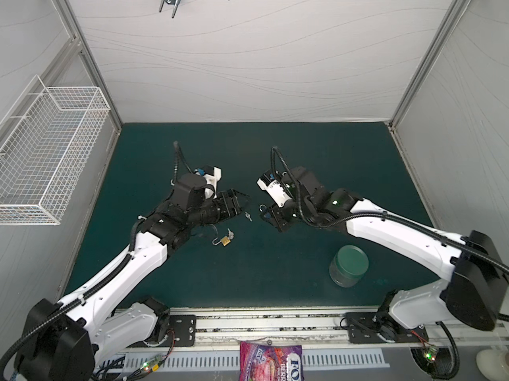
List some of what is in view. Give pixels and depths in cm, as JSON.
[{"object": "brass padlock with key", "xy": [225, 240], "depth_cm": 90.4}, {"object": "purple candy bag", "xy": [256, 360], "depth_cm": 69.1}, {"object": "white wire basket", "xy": [28, 174], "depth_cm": 69.1}, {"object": "aluminium base rail", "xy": [305, 329], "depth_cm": 76.8}, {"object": "white slotted cable duct", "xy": [170, 360], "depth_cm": 71.4}]
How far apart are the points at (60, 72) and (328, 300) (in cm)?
100.7
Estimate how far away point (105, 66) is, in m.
1.055
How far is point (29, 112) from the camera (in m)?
0.714
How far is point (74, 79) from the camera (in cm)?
96.3
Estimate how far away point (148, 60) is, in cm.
103.4
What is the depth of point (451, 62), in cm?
94.8
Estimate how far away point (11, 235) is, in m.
0.693
